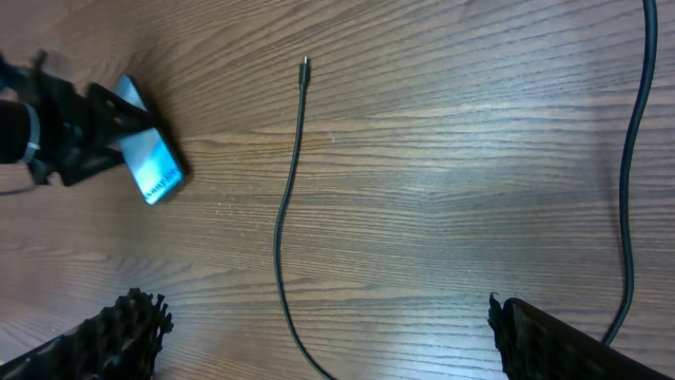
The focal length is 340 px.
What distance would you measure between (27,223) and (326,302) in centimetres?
63.6

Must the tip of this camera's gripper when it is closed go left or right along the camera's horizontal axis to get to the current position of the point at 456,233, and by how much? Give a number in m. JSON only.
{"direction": "right", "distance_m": 0.106}

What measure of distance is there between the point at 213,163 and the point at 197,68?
11.6 cm

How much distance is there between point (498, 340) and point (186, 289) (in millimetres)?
448

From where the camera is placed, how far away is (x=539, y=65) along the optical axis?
25.8cm

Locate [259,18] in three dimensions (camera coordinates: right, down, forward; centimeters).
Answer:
(-8.0, -18.2, 36.5)

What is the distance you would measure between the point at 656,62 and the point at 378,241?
0.243 m

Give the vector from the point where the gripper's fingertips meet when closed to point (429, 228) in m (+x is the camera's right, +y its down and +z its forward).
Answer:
(0.086, 0.001, 0.211)

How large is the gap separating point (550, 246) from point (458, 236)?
0.225 ft

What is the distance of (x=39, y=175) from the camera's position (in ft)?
1.136

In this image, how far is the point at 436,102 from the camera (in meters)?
0.294

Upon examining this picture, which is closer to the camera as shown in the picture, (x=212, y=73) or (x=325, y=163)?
(x=325, y=163)

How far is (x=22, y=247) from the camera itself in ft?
2.158

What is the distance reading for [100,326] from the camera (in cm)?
7.1

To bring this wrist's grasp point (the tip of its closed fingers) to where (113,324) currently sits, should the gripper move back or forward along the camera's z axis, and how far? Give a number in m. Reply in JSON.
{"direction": "back", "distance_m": 0.021}

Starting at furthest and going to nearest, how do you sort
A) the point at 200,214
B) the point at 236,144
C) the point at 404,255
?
the point at 200,214 > the point at 236,144 > the point at 404,255

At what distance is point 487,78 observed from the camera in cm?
27.5

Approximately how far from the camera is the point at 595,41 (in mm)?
242

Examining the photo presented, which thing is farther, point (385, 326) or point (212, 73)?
point (212, 73)

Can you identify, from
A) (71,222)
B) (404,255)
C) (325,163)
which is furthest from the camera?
(71,222)

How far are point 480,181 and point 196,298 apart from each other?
14.88 inches

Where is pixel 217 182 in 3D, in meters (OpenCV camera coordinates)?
(-0.141, -0.008, 0.414)

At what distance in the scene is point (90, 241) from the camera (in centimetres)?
55.2

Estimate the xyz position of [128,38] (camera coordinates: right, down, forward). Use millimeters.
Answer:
(-281, -204, 462)

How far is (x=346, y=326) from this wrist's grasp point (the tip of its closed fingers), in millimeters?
281

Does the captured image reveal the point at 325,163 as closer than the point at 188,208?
Yes

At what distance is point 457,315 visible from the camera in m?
0.303
